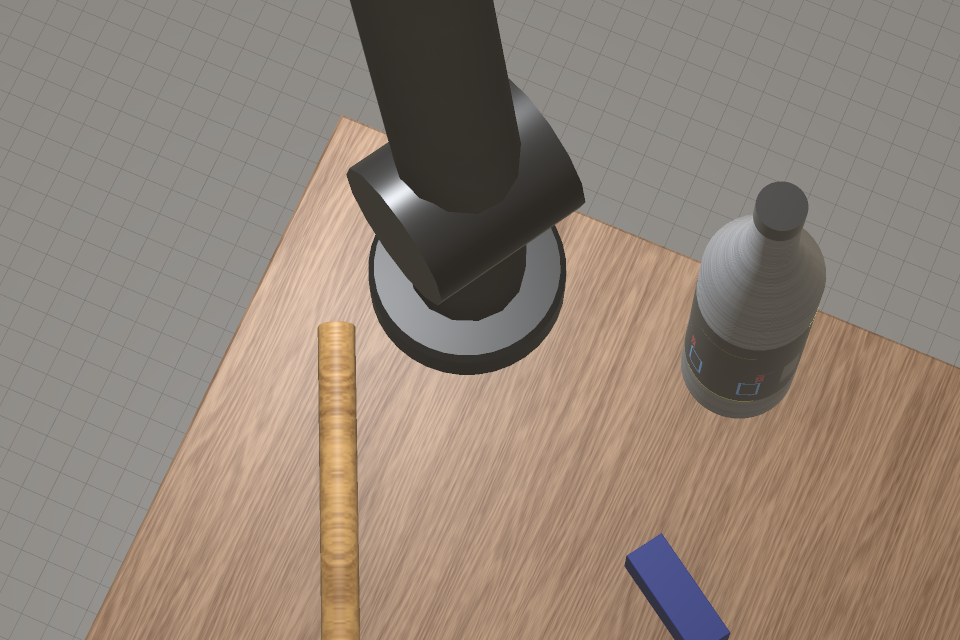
[request] What is the depth separation between the spot at pixel 384,245 and the spot at pixel 836,313, the farther of the two? Round it.
[reply] 0.8 meters
[request] Depth of the bottle located at 753,306 from the viewer? Round it.
[reply] 1.7 meters
[request] The spot at pixel 479,209 is less than 4.2 meters from camera, true?
[reply] yes
[request] Seen from the camera, which is farther off, the spot at pixel 480,327 or the spot at pixel 442,110?
[reply] the spot at pixel 480,327
[request] Need depth of the spot at pixel 485,337 from the camera. Round it.
[reply] 1.9 meters
[request] How much distance separates the camera from the spot at pixel 442,239? Round it.
[reply] 1.7 meters
